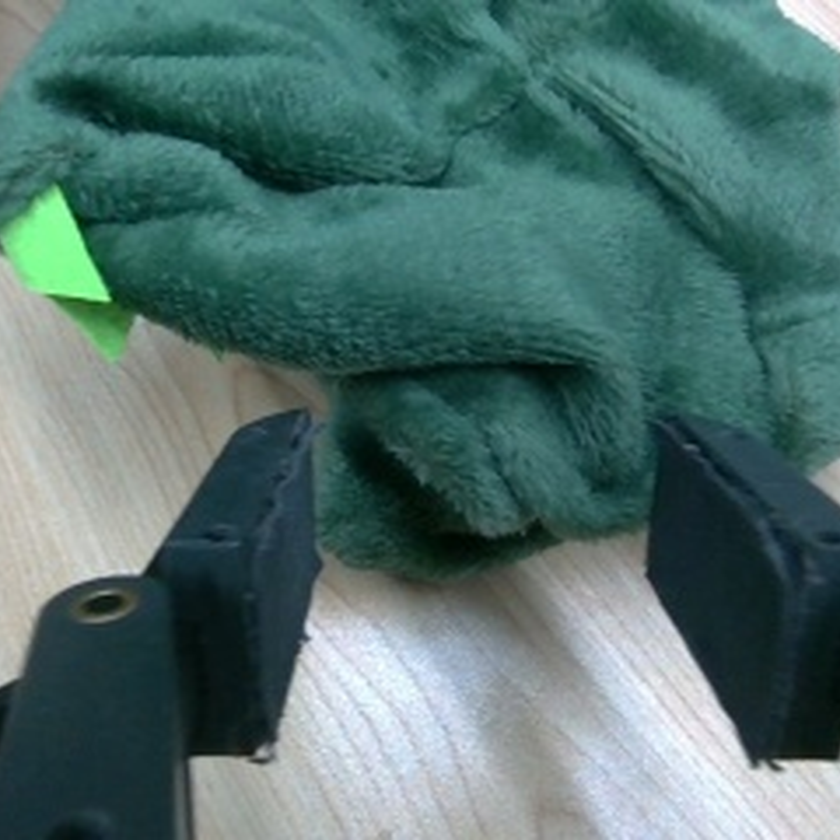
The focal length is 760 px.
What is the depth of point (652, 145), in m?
0.121
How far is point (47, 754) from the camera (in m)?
0.051
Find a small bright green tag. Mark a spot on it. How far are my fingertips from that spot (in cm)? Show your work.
Where the fingertips would meet: at (479, 463), depth: about 11.2 cm
Small bright green tag: at (40, 239), depth: about 10.4 cm
Ahead = object depth - fingertip depth = 10.4 - 11.2 = -0.8 cm
Right of the fingertips: about -6.1 cm
Down from the fingertips: about -3.1 cm
Total distance = sqrt(ahead^2 + right^2 + down^2) = sqrt((-0.8)^2 + (-6.1)^2 + (-3.1)^2) = 6.9 cm
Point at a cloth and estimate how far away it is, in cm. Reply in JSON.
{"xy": [495, 208], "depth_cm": 11.2}
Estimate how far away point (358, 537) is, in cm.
11.9
